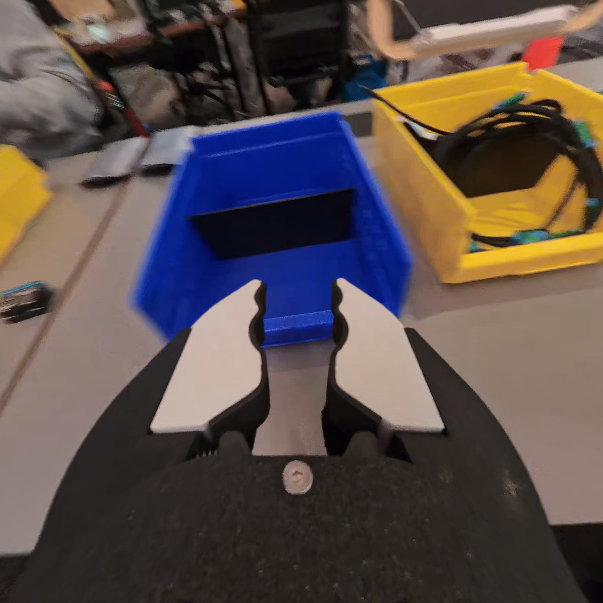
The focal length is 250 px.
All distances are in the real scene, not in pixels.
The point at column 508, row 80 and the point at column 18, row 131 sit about 110 cm from each other.
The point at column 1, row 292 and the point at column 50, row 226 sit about 16 cm from each other.
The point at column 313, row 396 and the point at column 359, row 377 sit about 17 cm from each other.
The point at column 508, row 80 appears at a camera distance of 36 cm.
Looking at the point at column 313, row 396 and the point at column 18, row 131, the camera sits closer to the point at column 313, row 396.
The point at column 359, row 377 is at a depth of 7 cm.
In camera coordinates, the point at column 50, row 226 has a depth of 48 cm.
